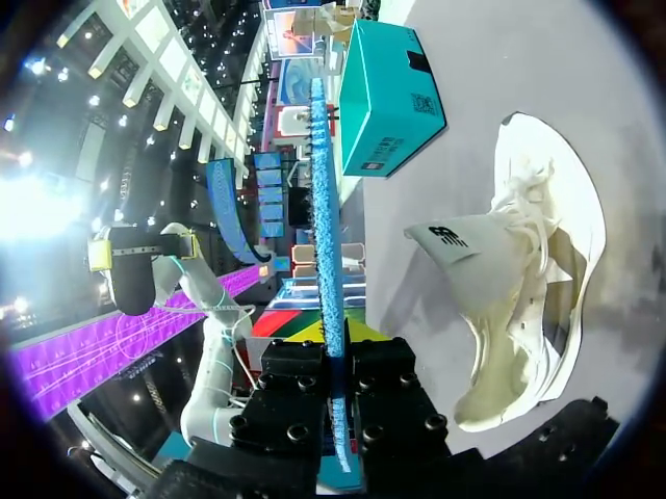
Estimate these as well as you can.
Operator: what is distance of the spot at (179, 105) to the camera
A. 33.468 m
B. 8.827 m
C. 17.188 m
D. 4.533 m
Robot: D
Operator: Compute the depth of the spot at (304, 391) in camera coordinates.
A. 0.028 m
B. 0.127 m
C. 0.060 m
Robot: C
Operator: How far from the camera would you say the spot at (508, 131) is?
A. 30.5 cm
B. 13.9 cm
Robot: B
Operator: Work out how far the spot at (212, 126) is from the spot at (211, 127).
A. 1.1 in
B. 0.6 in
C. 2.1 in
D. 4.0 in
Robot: D
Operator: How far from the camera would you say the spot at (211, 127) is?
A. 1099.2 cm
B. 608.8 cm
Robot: B
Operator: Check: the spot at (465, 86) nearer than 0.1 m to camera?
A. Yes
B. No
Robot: B
